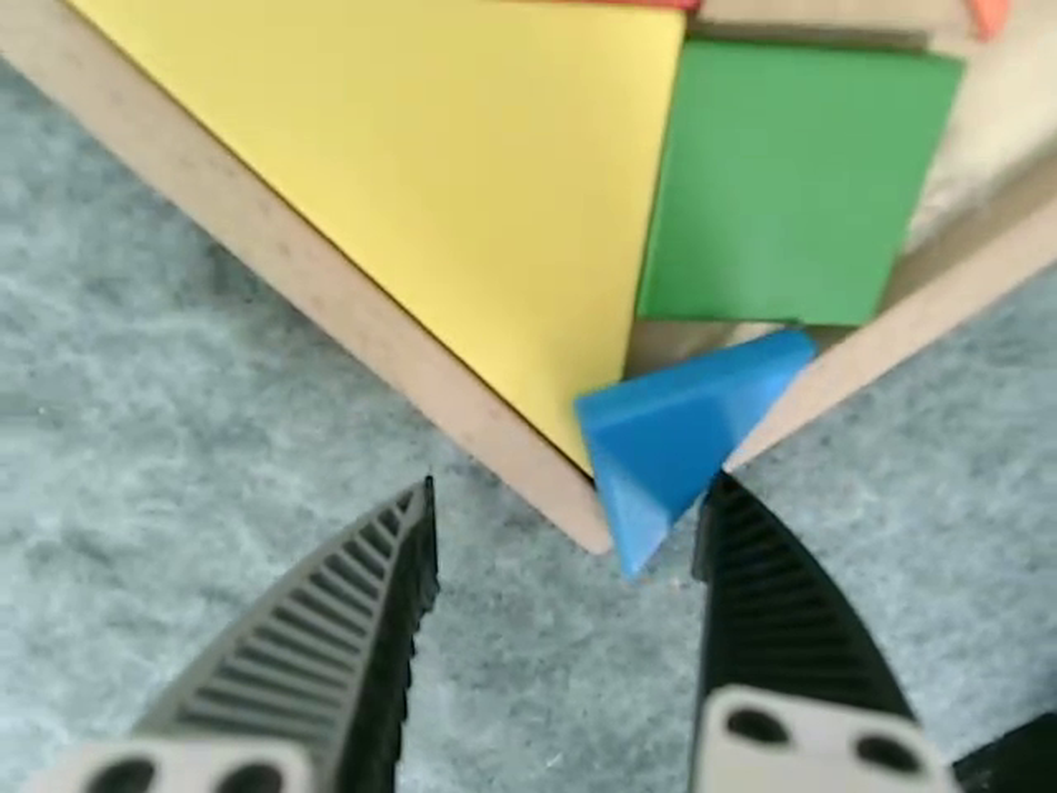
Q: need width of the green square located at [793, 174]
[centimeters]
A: 3.5
